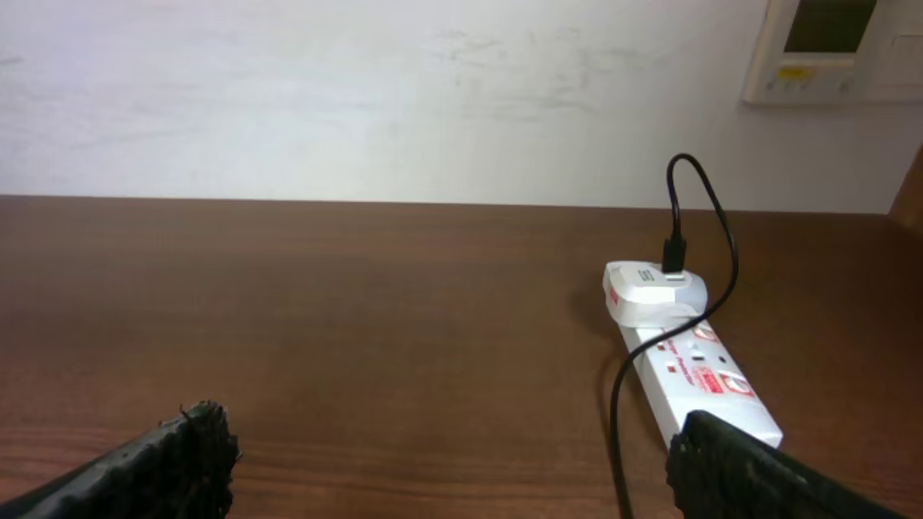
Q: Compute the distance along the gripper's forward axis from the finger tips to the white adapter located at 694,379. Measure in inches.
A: Approx. 6.9 in.
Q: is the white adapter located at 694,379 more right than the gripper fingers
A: Yes.
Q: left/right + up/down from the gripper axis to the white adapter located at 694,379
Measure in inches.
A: Right: 6.1 in, then down: 5.1 in.
